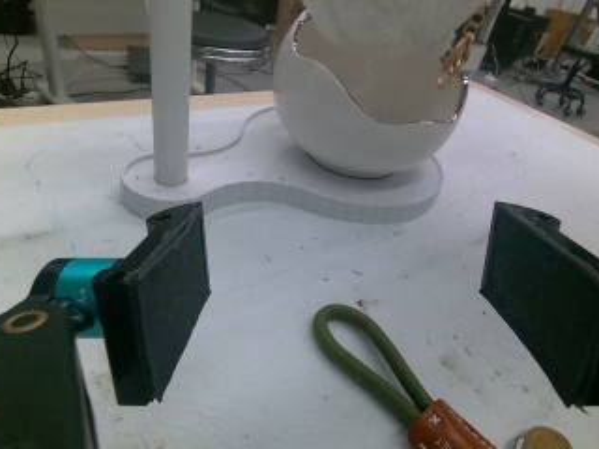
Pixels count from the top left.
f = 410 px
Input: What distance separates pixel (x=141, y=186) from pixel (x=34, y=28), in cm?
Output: 256.8 cm
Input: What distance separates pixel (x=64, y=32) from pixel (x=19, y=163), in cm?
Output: 162.4 cm
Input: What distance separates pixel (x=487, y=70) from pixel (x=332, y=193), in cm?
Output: 383.5 cm
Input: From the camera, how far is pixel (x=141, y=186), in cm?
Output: 24.5 cm
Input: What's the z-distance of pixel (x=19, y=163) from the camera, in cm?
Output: 26.2 cm
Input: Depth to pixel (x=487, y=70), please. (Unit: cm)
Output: 348.7 cm
